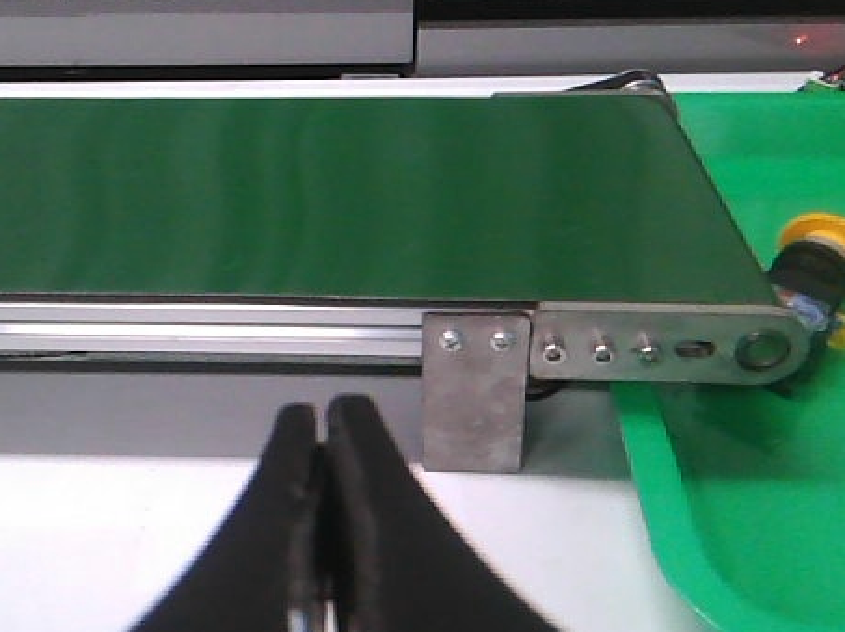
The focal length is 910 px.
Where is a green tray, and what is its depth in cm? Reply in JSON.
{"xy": [808, 541], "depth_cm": 28.8}
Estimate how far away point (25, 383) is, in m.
0.372
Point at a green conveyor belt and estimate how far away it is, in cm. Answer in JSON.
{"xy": [213, 197], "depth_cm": 35.0}
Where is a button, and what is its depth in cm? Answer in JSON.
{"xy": [816, 263], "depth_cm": 36.0}
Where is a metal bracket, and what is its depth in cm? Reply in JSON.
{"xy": [477, 393], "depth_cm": 30.2}
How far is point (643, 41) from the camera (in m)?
0.593
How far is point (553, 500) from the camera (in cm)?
31.1
